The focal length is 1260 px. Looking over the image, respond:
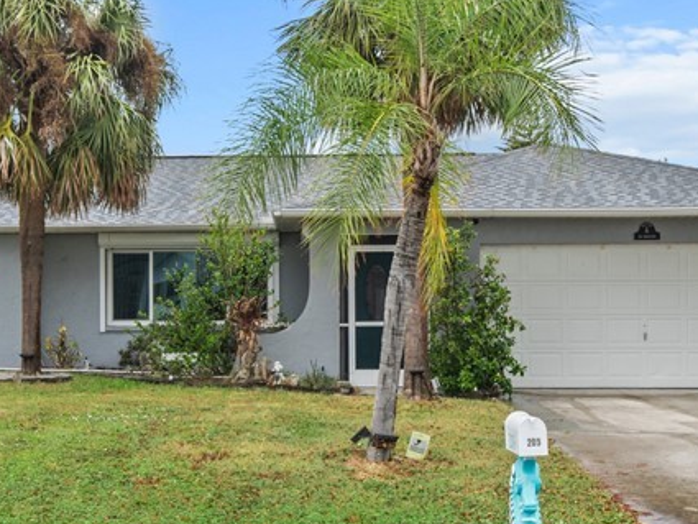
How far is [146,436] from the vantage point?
1303cm

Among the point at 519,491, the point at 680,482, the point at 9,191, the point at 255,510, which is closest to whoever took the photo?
the point at 519,491

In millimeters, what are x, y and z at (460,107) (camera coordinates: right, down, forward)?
(1080, -1494, 12164)

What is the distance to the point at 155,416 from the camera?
14438 mm

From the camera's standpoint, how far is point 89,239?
2096cm

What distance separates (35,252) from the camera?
754 inches

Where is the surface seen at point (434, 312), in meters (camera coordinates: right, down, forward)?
(1.21, 0.72, 17.76)

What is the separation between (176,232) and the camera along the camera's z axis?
2068 cm

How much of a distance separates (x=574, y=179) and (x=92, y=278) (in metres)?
8.24

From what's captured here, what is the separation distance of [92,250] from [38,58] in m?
3.87

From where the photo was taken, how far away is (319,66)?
11589 mm

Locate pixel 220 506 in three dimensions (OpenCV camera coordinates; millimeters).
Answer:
(-1046, 1997, 10232)

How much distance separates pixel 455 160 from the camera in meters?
12.5

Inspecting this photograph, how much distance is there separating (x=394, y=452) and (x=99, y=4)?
9.84 metres

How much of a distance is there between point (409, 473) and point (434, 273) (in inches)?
79.1

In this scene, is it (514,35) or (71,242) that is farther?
(71,242)

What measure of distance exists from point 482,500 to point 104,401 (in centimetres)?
684

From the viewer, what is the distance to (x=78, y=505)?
10.3 meters

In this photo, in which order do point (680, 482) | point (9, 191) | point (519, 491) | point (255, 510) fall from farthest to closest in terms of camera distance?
1. point (9, 191)
2. point (680, 482)
3. point (255, 510)
4. point (519, 491)

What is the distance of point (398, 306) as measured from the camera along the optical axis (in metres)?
11.6

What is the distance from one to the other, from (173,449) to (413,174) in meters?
3.61

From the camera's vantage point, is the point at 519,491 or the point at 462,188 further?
the point at 462,188

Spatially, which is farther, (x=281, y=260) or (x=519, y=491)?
(x=281, y=260)
